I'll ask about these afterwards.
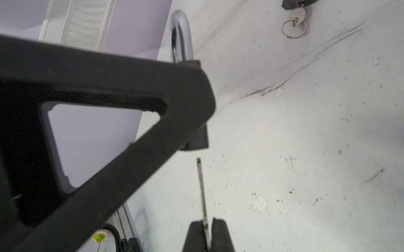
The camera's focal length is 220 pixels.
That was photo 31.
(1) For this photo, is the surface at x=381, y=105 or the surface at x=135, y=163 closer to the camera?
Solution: the surface at x=135, y=163
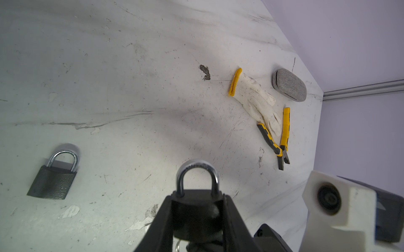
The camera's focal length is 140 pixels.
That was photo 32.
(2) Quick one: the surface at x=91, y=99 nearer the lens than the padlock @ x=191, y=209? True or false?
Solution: false
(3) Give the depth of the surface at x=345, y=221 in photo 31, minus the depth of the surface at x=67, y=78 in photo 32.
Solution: -3.0 centimetres
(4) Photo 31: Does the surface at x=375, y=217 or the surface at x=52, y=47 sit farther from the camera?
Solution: the surface at x=375, y=217
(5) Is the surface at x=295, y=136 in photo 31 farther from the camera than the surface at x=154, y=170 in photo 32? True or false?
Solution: false
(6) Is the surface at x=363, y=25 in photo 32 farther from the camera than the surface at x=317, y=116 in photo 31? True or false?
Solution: true
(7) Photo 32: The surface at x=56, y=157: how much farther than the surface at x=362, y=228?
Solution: 7.6 centimetres
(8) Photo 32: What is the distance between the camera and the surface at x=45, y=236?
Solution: 15.9 centimetres
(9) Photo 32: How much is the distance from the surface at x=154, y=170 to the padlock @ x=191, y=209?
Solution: 15.9 centimetres
